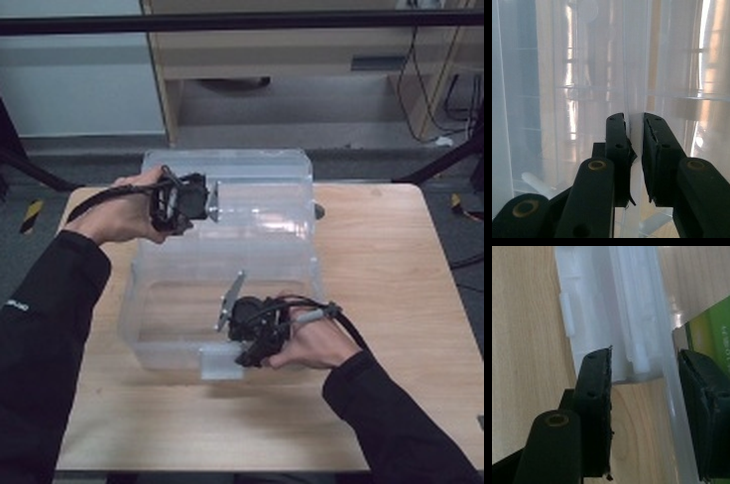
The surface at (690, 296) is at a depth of 18.0 centimetres.
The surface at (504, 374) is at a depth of 18.0 centimetres.
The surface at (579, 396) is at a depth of 7.6 centimetres.
